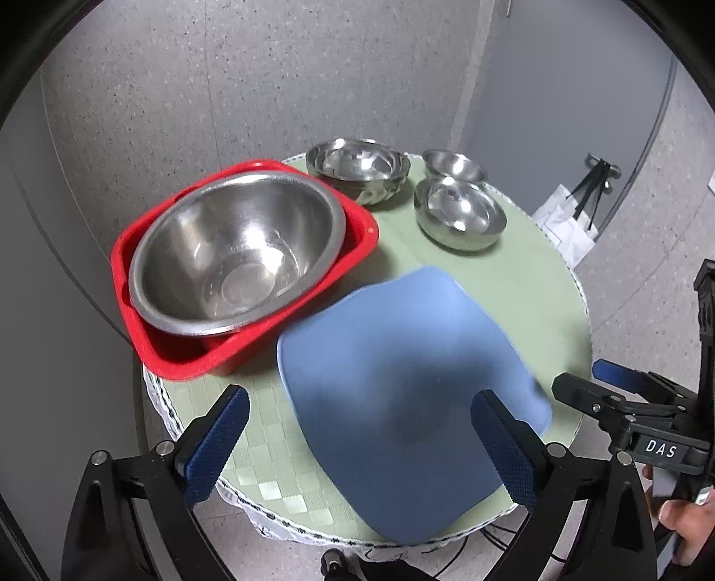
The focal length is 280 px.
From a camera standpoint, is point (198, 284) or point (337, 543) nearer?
point (337, 543)

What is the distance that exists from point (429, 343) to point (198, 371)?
0.631ft

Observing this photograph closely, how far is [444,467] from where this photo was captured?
0.196m

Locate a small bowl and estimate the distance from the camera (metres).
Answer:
[454,163], 0.447 metres

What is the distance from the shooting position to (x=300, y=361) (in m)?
0.212

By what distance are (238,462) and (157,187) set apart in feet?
3.885

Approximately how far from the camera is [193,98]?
0.685m

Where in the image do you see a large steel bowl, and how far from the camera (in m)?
(237, 255), 0.319 m

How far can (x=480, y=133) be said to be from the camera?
3.898ft

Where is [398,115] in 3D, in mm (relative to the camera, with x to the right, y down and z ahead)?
(187, -840, 1065)

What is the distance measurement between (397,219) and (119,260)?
1.162 feet

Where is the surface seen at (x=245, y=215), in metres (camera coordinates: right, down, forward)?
(-0.133, -0.102, 0.305)

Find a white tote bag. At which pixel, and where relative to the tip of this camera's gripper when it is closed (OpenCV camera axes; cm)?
[568,224], offset (74.7, -30.8, 63.2)

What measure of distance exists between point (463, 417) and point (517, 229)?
13.34 inches

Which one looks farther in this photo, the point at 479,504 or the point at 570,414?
the point at 570,414

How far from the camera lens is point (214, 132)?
83.7 cm

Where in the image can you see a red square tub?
(174, 362)

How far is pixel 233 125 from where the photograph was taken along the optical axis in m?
0.851

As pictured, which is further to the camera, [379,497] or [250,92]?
[250,92]

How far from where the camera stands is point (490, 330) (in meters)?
0.237

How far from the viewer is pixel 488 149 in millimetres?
1183

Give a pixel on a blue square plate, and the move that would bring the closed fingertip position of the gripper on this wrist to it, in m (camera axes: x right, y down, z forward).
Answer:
(402,389), offset (0.039, 0.040, 0.099)
